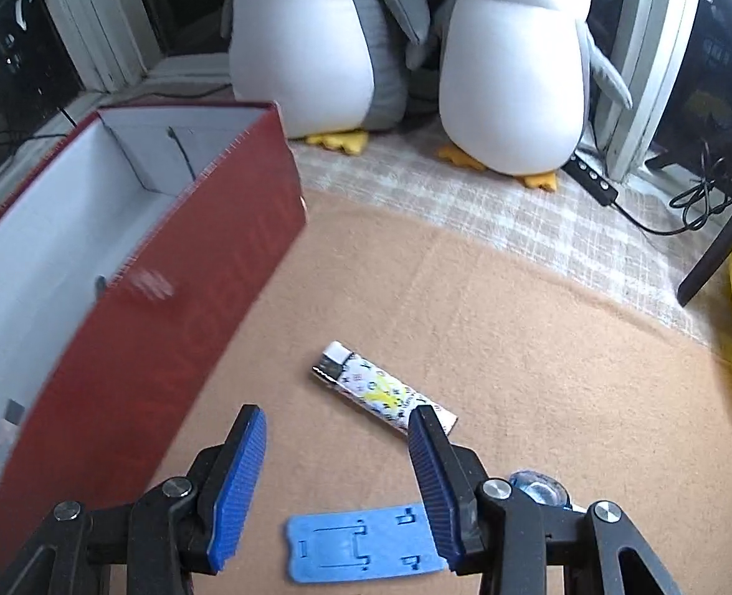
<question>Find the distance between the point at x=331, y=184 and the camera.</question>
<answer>30.6 cm</answer>
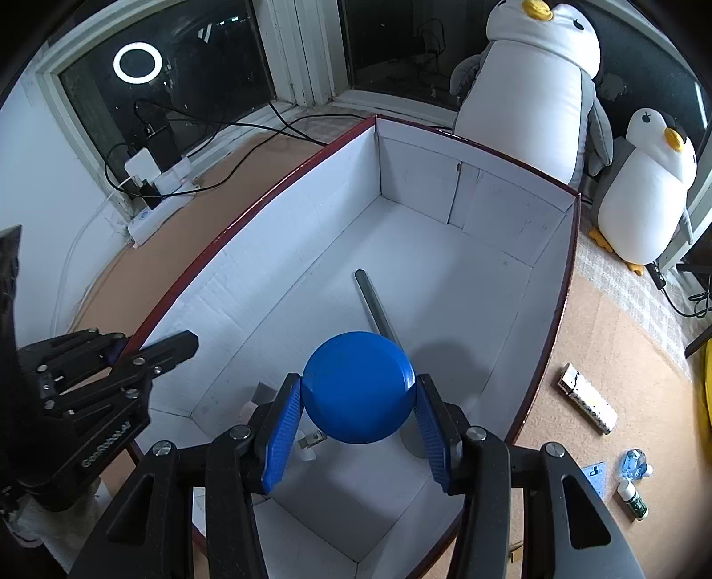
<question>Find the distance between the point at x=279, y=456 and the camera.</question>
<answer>7.7 cm</answer>
